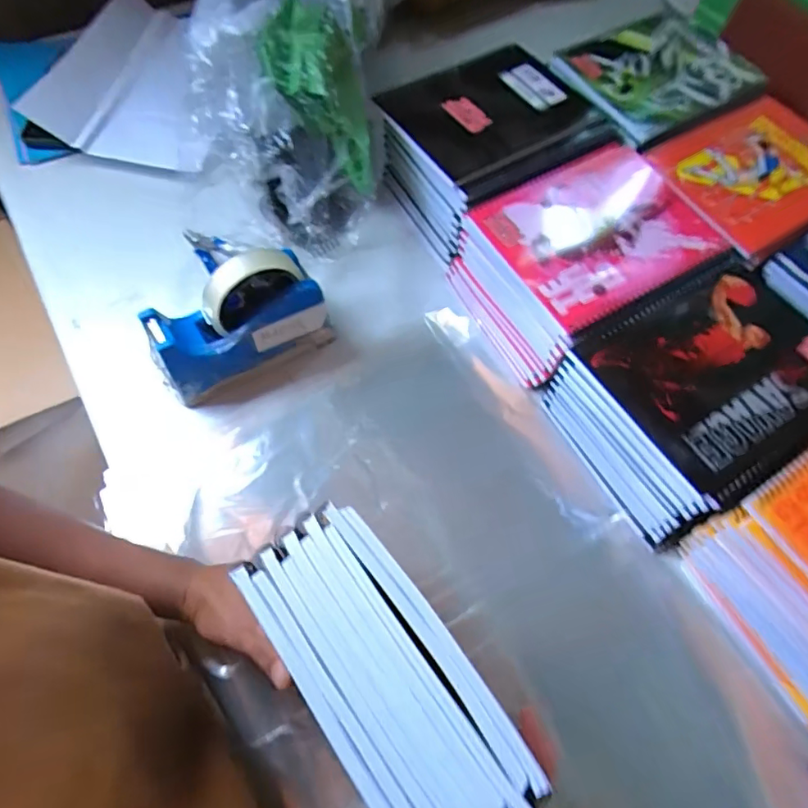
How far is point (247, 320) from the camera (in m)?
0.446
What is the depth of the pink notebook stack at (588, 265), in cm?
52.6
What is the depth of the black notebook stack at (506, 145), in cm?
59.4
